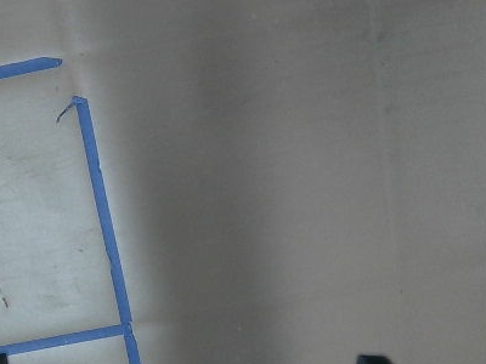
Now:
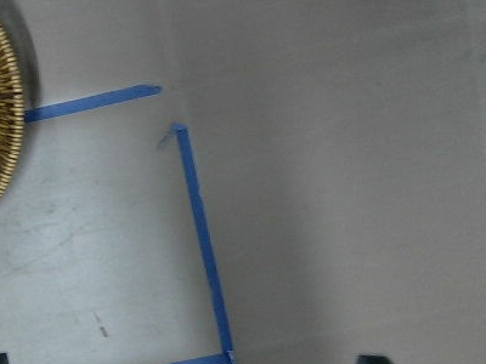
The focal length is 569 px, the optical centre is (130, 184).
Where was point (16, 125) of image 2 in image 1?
out of view
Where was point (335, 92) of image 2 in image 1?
[232, 69]
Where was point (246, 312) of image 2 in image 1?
[146, 285]
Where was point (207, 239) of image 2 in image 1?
[107, 213]
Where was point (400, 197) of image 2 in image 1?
[296, 174]
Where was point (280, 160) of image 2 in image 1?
[178, 136]
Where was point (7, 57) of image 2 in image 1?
out of view
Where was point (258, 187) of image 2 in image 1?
[157, 162]
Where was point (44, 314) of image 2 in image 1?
out of view
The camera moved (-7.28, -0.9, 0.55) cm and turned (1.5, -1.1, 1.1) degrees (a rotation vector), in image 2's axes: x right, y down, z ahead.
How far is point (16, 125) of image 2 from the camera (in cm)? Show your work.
In image 1: out of view, so can't triangulate
Depth ≈ 41.8 cm
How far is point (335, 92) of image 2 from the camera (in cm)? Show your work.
In image 1: (232, 69)
Lens distortion: small
Corrected for the turn = (232, 69) rotated by (-1.5, 1.1, -1.1) degrees = (241, 82)
Shift in x = 241 - 335 = -94 px
Pixels from centre = 241 - 130 = 111 px
Depth = (focal length × move right - pixels from centre × move ahead) / shift = (569 × (-7.28) - 111 × 0.55) / (-94) = (-4142.32 - 61.05) / (-94) = -4203.37 / (-94) = 44.7 cm
